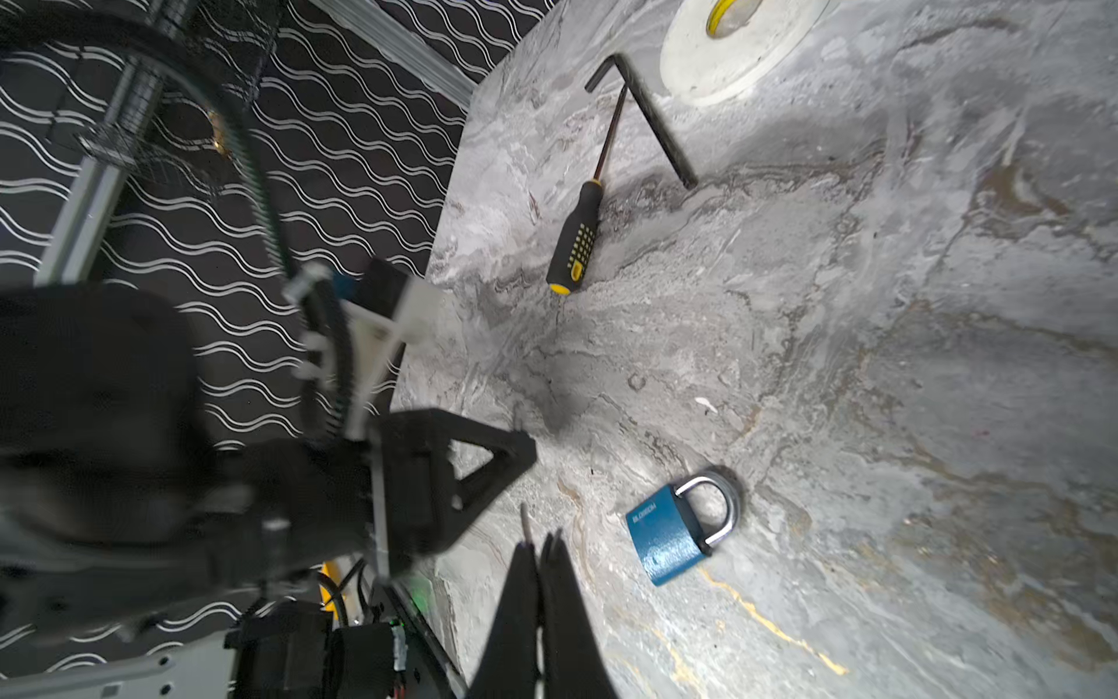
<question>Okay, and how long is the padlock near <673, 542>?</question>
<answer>6.1 cm</answer>
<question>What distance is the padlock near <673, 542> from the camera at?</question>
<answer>20.1 cm</answer>
